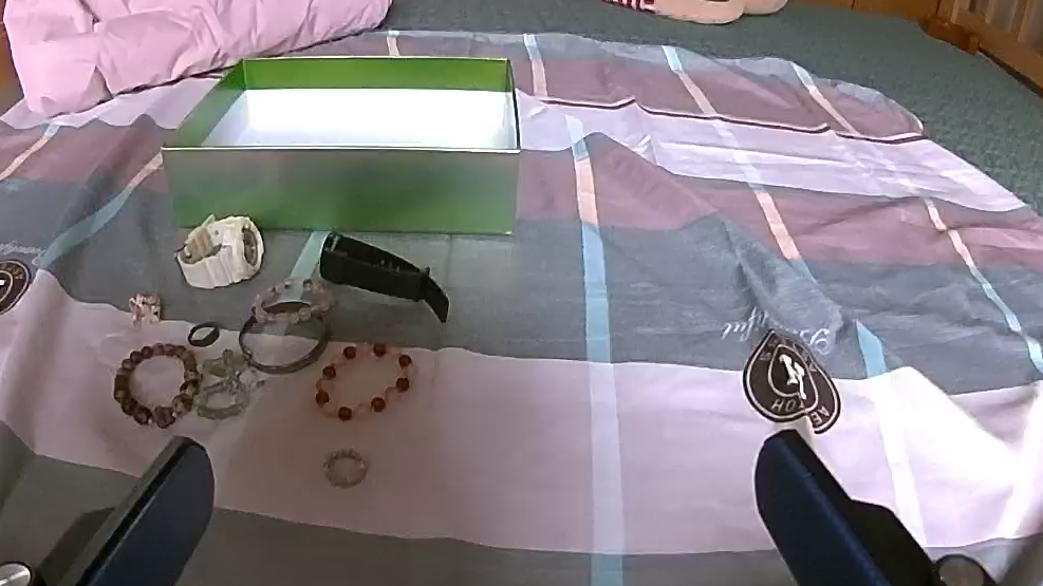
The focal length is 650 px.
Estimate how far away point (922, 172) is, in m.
0.627
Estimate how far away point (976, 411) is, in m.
0.344
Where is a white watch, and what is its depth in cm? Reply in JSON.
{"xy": [223, 251], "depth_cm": 41.4}
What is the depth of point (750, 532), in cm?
28.9
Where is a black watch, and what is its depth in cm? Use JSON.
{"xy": [384, 272], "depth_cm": 42.5}
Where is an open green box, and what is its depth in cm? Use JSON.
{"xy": [339, 191], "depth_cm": 46.5}
